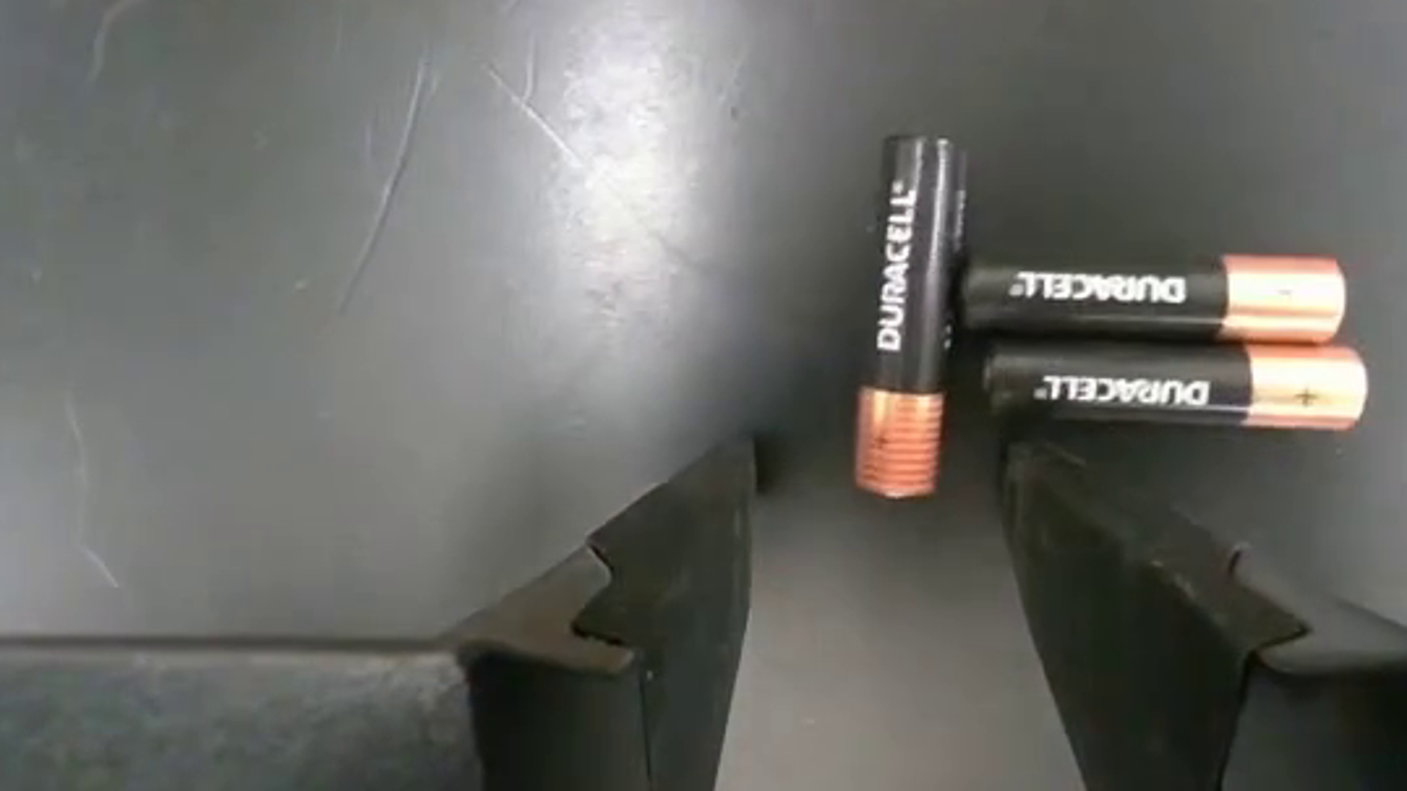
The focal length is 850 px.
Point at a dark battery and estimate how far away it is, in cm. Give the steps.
Pixel: (1243, 298)
Edge pixels: (961, 298), (1345, 298)
Size in the image = 1345 - 961 = 384 px
True size ≈ 5.0 cm
Distance from the camera = focal length · true size / size in the image = 850 · 5.0 / 384 = 11.1 cm
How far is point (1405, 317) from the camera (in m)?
0.123
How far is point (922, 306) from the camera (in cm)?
11.4
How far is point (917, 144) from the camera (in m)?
0.113
